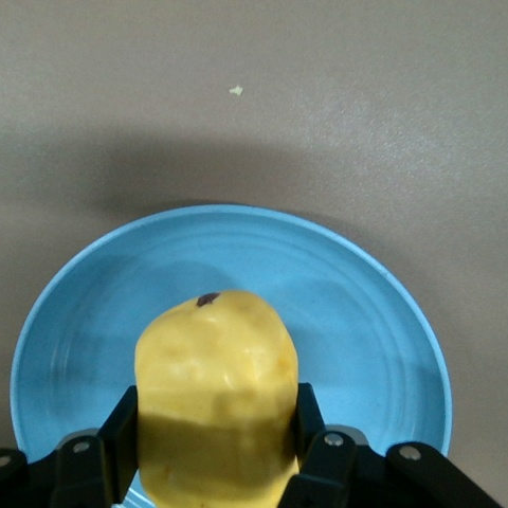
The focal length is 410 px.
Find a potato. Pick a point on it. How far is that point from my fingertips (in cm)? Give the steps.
Where the fingertips would meet: pixel (219, 404), depth: about 16.4 cm
Potato: pixel (215, 395), depth: about 12.4 cm
Ahead = object depth - fingertip depth = 12.4 - 16.4 = -4.0 cm
Right of the fingertips: about 0.1 cm
Down from the fingertips: about -1.7 cm
Straight-line distance = sqrt(ahead^2 + right^2 + down^2) = sqrt((-4.0)^2 + 0.1^2 + (-1.7)^2) = 4.3 cm
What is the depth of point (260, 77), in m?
0.17
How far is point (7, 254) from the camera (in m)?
0.20
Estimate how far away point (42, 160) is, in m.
0.18
